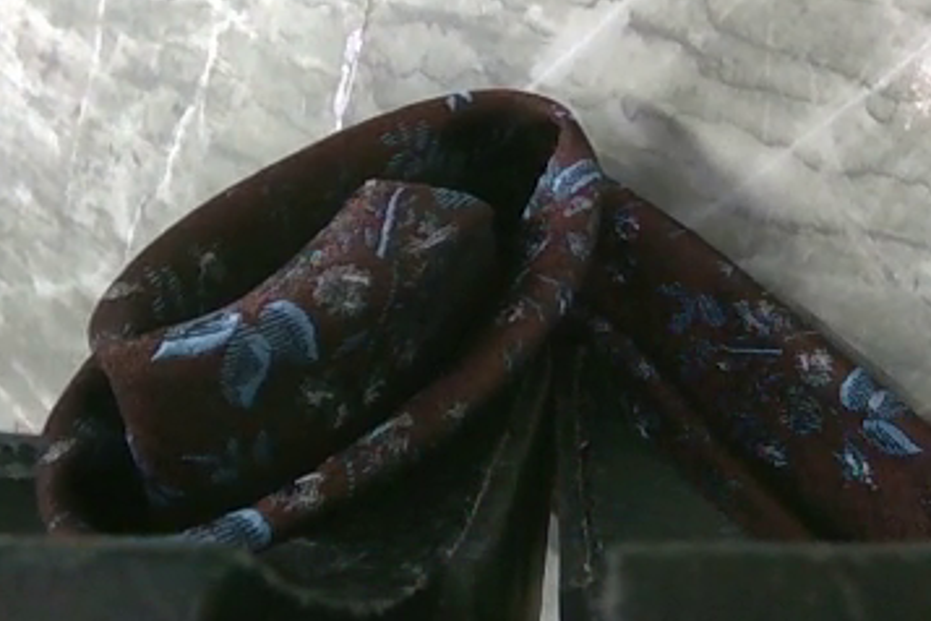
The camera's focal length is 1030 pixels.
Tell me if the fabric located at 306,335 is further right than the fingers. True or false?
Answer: false
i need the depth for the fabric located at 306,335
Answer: approximately 10.6 centimeters
